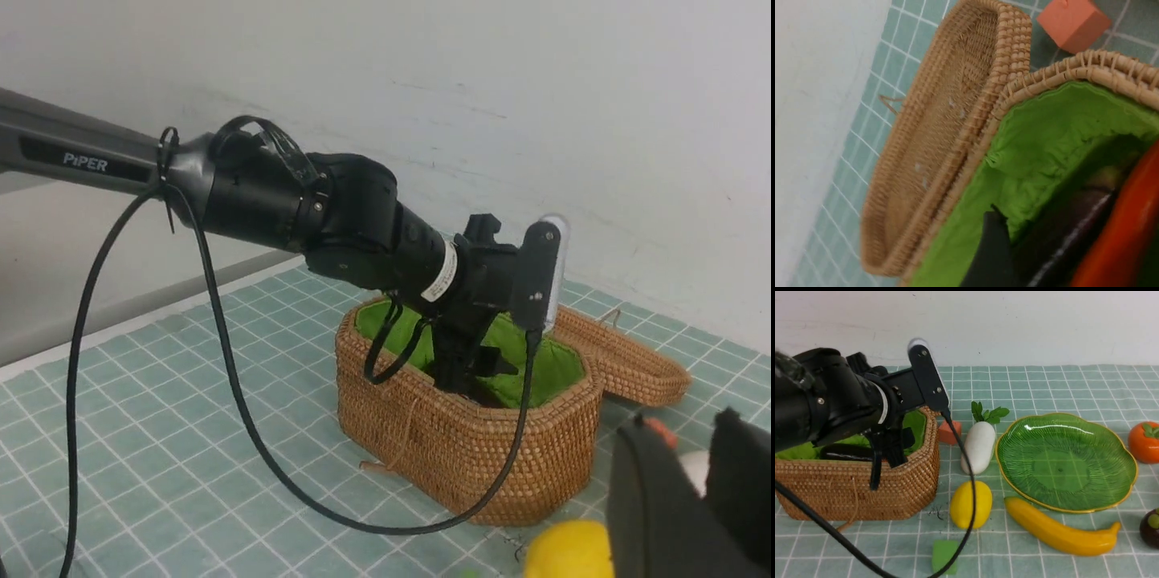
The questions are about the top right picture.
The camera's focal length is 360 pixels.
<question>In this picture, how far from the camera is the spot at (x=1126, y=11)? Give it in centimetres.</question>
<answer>That's 29.5 cm.</answer>
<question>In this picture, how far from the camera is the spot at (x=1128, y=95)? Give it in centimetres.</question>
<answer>That's 15.1 cm.</answer>
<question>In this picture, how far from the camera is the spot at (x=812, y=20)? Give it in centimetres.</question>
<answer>That's 44.5 cm.</answer>
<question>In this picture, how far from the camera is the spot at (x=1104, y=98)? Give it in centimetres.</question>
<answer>That's 16.2 cm.</answer>
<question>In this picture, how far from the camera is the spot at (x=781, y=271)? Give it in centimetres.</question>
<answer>That's 58.5 cm.</answer>
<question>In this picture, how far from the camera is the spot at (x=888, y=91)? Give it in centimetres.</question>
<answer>That's 48.9 cm.</answer>
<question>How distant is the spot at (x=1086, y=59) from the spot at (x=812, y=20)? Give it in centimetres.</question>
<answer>I get 38.9 cm.</answer>
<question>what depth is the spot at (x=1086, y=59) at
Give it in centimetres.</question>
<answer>It's roughly 16.4 cm from the lens.</answer>
